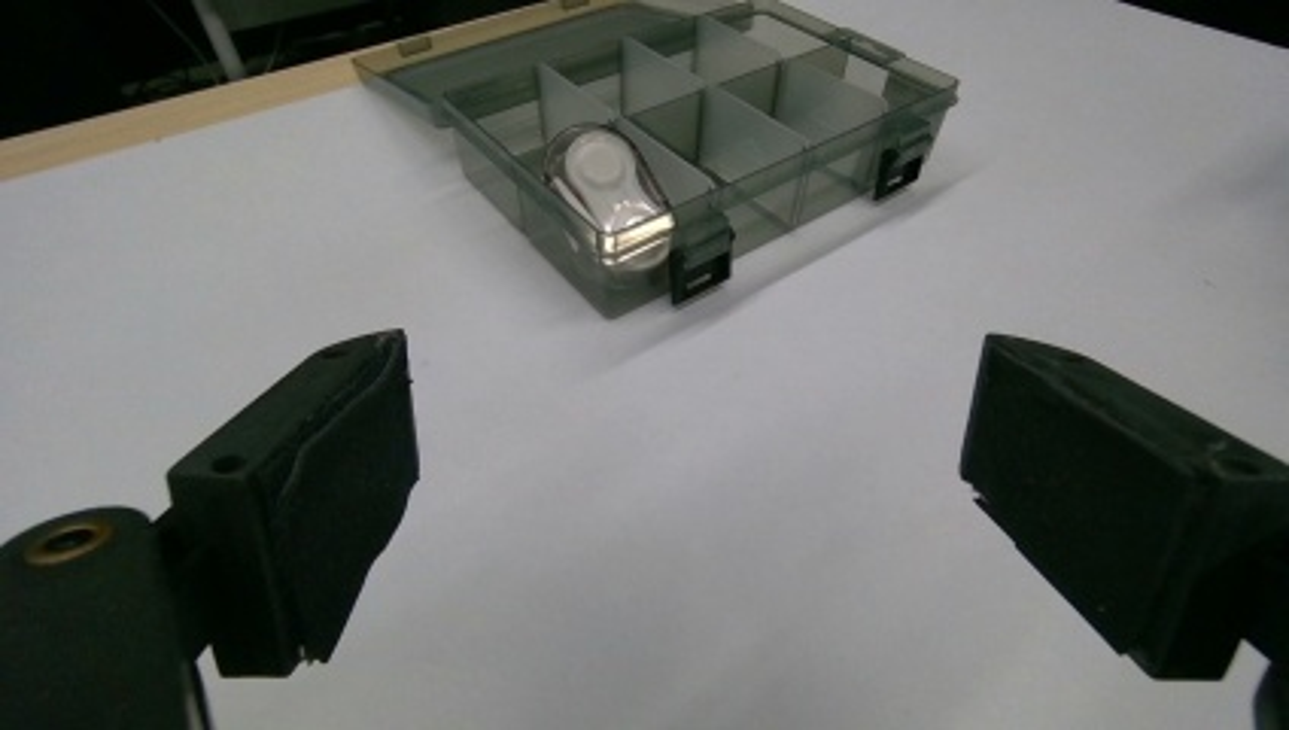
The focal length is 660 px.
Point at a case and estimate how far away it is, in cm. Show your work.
Position in the image: (740, 135)
Edges: (478, 188), (930, 68)
Apparent span = sqrt((930 - 478)**2 + (188 - 68)**2) = 468 px
Physical span ~ 21.6 cm
Depth = focal length * physical span / apparent span = 660 * 21.6 / 468 = 30.5 cm
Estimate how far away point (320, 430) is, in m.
0.074
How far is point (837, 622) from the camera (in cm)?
17.4
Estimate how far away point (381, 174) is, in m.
0.318
